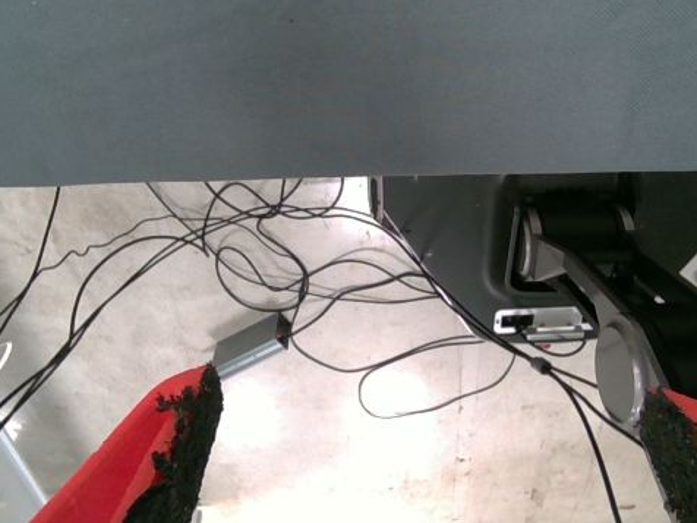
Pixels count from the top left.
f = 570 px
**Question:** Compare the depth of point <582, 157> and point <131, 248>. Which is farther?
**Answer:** Point <131, 248>.

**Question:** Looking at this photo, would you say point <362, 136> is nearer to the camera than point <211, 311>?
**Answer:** Yes.

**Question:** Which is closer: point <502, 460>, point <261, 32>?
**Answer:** Point <261, 32>.

